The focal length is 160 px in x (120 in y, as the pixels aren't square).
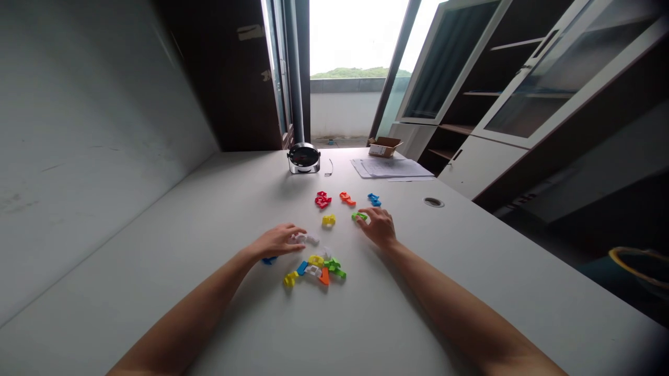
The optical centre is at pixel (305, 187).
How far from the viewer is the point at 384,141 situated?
37.10 inches

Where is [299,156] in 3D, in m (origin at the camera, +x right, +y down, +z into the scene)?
(-0.029, -0.183, 0.729)

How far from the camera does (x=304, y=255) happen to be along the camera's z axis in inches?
16.52

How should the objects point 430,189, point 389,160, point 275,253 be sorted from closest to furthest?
point 275,253, point 430,189, point 389,160

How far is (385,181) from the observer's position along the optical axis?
0.726m

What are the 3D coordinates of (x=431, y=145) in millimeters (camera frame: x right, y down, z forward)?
(5382, -2350, 6928)

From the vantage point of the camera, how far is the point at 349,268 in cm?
39.1

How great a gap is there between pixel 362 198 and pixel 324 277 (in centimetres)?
37.5

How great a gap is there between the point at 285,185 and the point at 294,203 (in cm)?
14.7

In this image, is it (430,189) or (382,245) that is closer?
(382,245)

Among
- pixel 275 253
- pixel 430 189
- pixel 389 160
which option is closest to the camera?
pixel 275 253

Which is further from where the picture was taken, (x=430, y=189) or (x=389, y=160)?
(x=389, y=160)

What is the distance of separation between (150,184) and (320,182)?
700mm

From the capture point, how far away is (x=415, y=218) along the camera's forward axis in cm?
58.9

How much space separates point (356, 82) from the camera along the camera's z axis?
2331mm

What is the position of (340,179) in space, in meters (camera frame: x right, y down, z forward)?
(0.162, -0.047, 0.749)

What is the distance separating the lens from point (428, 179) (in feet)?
2.456

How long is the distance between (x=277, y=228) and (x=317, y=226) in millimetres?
137

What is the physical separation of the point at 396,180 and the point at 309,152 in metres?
0.430

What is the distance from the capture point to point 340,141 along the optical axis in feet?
10.272

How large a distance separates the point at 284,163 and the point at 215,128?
1.884 ft

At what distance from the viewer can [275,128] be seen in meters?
1.038
